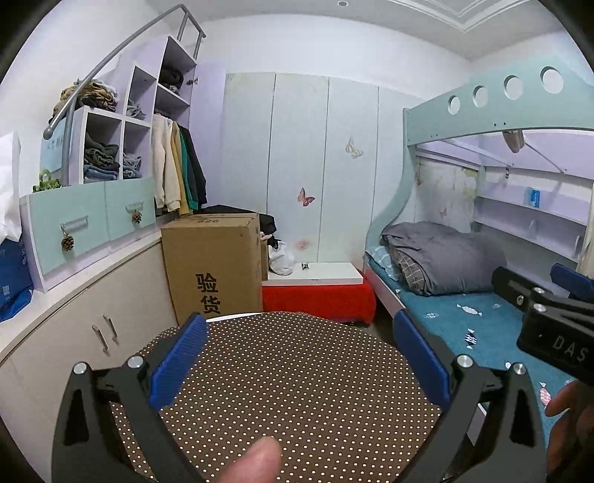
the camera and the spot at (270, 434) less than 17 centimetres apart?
no

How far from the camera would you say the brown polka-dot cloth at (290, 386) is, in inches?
approx. 12.9 inches

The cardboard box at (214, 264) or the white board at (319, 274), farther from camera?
the white board

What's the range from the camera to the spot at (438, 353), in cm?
approx. 6.8 centimetres

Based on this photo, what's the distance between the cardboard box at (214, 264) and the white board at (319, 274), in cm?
approx. 78.8 centimetres

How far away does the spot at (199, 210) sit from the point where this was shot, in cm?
approx. 137.3 centimetres

